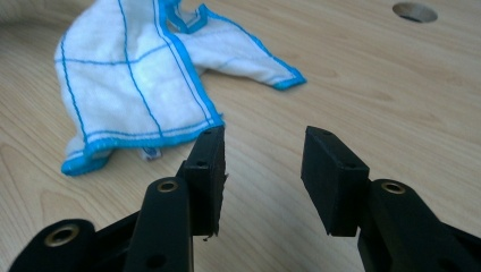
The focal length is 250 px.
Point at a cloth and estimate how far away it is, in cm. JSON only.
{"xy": [131, 79], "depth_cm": 19.3}
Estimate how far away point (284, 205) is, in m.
0.153
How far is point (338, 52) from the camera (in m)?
0.245
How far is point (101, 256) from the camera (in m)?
0.060
